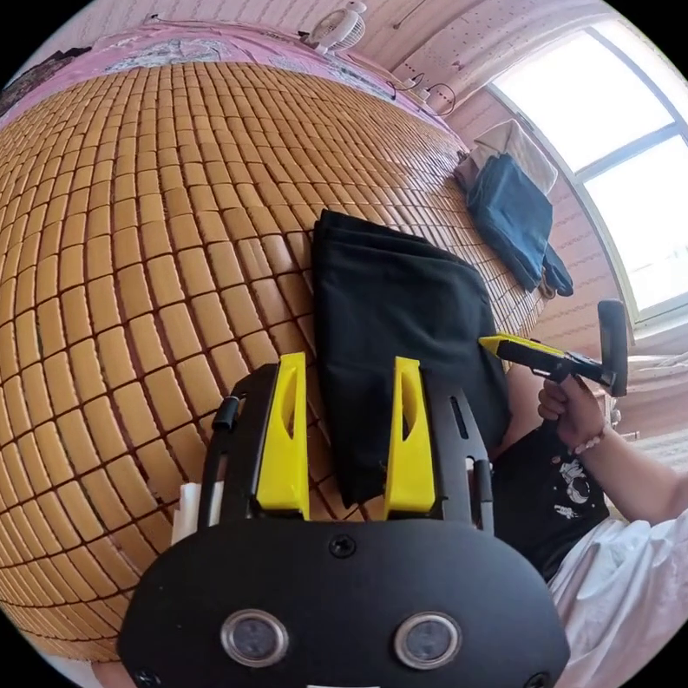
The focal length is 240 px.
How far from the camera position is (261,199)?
8.26 inches

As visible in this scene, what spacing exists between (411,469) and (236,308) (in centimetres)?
15.6

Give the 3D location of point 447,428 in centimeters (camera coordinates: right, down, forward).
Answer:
(3.7, 3.0, 7.9)

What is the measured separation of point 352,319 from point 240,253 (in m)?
0.106

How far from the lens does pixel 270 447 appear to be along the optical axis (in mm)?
73

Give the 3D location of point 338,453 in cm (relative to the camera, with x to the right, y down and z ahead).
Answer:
(-0.4, 7.7, 16.1)

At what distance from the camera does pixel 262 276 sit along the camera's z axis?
18.6cm

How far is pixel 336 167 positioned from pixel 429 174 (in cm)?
29.3

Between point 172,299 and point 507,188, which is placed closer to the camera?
point 172,299

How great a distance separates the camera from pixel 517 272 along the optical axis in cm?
50.1

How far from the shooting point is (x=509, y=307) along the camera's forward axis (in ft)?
1.438

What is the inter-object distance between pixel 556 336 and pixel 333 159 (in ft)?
5.612

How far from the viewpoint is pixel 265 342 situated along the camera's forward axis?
0.173 m

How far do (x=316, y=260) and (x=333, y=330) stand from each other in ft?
0.214

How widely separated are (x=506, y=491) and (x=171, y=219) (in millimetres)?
487

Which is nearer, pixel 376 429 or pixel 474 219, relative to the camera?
pixel 376 429

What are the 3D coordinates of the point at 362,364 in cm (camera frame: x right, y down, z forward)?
(1.4, 1.6, 18.8)

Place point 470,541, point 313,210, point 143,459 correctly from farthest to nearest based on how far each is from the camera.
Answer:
point 313,210 → point 143,459 → point 470,541

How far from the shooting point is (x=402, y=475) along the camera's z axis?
0.065m

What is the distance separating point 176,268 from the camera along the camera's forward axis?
15.1cm

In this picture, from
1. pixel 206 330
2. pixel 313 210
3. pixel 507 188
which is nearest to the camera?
pixel 206 330

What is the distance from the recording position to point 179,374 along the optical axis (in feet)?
0.448

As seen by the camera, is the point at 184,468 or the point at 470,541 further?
the point at 184,468
